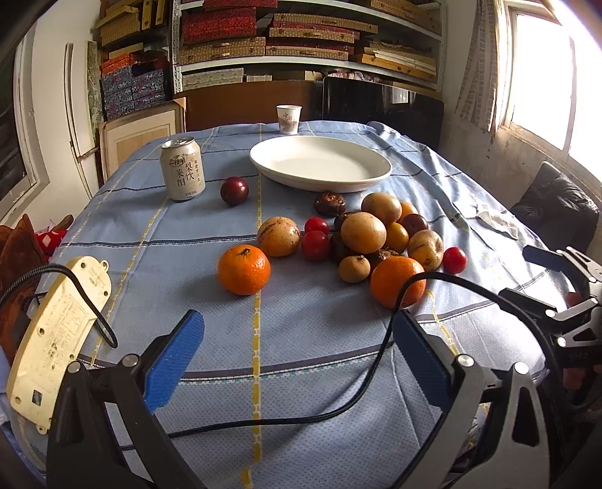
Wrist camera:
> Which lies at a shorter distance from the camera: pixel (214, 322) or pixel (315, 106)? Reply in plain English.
Closer: pixel (214, 322)
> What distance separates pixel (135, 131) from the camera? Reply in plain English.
Roughly 41.5 inches.
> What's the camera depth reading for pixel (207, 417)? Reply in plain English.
Estimated at 4.3 inches.
